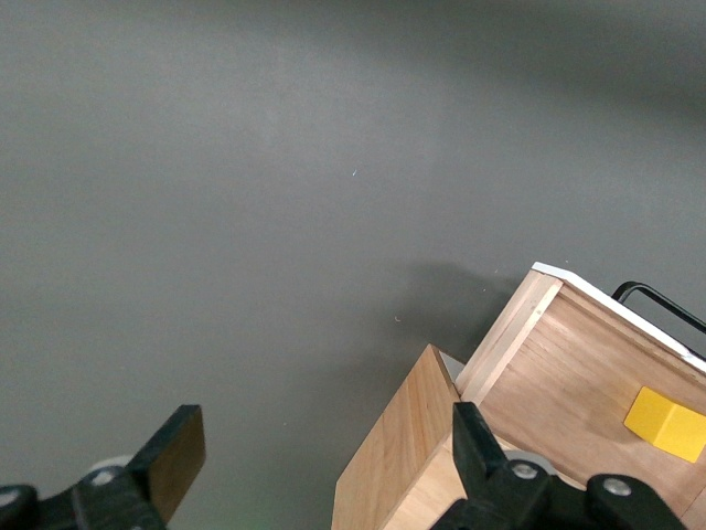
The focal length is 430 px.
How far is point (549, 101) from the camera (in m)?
0.529
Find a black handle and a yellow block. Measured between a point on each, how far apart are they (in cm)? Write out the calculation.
Black handle: at (629, 287), depth ≈ 41.8 cm
Yellow block: at (670, 425), depth ≈ 42.6 cm
Offset across the image ≈ 14.6 cm
Depth offset = 42.6 - 41.8 = 0.8 cm
Total distance = sqrt(offset across the image^2 + depth offset^2) = sqrt(14.6^2 + 0.8^2) = 14.6 cm
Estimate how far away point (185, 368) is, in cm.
60.7
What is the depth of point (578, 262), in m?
0.565
